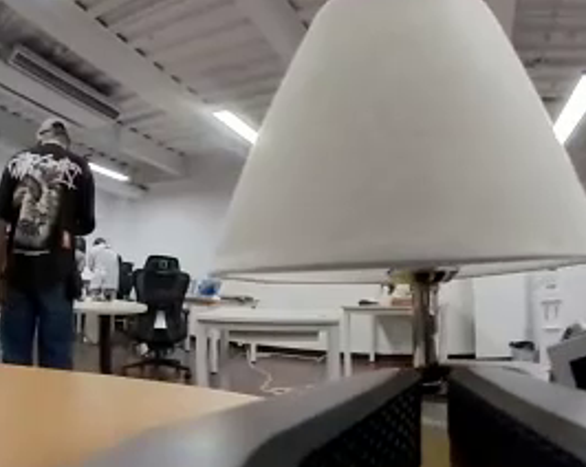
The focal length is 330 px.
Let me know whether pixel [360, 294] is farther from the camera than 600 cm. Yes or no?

no

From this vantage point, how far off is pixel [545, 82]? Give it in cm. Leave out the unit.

219.1

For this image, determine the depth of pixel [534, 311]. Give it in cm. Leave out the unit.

261.1

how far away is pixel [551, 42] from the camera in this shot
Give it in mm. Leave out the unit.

1744

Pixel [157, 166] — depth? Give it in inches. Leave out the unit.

181.2

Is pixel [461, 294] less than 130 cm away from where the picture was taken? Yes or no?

no

